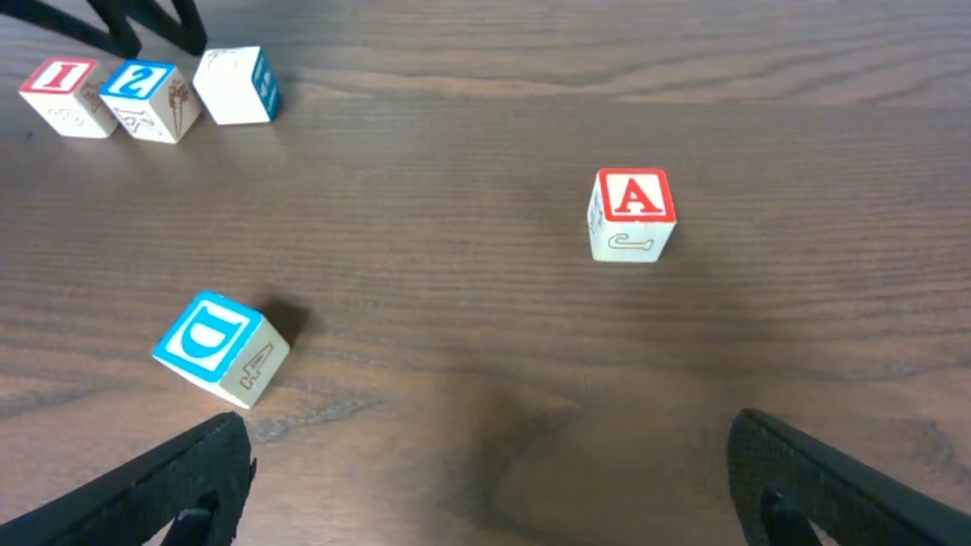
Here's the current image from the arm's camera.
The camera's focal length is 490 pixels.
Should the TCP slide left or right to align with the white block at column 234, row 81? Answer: left
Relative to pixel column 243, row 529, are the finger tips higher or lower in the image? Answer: higher
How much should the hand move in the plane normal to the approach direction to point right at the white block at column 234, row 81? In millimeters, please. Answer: 129 mm to the left; 56 mm up
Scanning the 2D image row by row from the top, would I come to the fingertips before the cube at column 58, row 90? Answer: no
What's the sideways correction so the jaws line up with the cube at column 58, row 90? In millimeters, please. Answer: 219 mm to the left
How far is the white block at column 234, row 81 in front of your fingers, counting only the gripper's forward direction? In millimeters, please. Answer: ~198 mm
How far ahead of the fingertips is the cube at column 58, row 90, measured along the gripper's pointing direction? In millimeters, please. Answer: ~193 mm
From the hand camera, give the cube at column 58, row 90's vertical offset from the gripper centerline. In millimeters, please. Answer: 52 mm up
